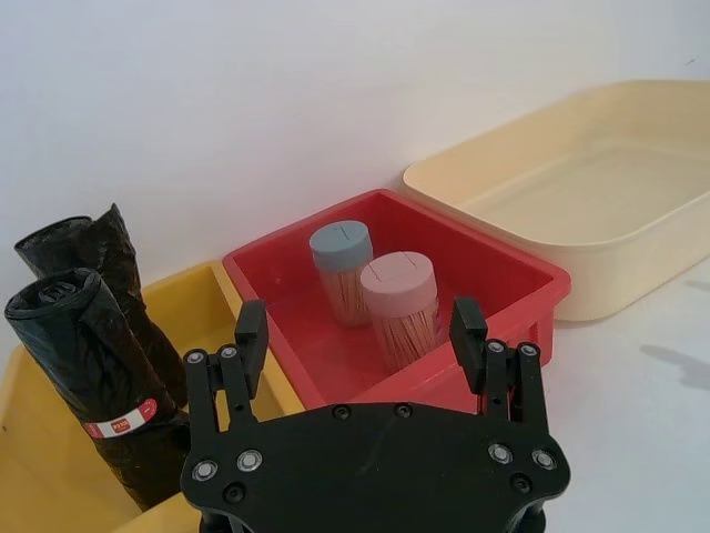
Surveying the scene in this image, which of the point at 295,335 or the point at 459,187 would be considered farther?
the point at 459,187

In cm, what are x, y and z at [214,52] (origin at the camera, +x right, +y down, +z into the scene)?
(-11.6, -17.9, 36.0)

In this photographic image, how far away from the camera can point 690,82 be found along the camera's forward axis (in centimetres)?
49.7

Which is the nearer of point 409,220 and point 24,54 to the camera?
point 24,54

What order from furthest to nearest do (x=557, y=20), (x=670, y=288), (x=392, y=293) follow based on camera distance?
(x=557, y=20), (x=670, y=288), (x=392, y=293)

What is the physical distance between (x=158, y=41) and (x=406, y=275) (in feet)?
0.868

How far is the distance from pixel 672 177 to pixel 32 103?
0.629 meters

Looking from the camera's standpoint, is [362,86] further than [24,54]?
Yes

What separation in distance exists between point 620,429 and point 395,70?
0.375 meters

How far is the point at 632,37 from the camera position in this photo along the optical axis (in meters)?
0.593

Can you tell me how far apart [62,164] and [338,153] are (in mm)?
243

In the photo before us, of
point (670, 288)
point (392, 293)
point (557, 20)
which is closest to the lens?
point (392, 293)

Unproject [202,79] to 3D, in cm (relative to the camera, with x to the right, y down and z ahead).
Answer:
(-12.7, -15.8, 36.3)

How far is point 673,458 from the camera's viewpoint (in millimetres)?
251

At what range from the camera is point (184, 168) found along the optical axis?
37.9 centimetres

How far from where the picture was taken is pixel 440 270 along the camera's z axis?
39.7 centimetres

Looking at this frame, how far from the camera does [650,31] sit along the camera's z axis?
23.86 inches

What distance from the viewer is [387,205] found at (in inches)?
17.59

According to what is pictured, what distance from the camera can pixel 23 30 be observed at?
11.69 inches

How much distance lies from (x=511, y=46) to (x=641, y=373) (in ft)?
1.282

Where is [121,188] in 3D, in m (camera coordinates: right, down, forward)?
(-0.192, -0.066, 0.358)

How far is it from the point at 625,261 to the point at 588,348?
0.069 meters

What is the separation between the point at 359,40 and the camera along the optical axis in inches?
16.46
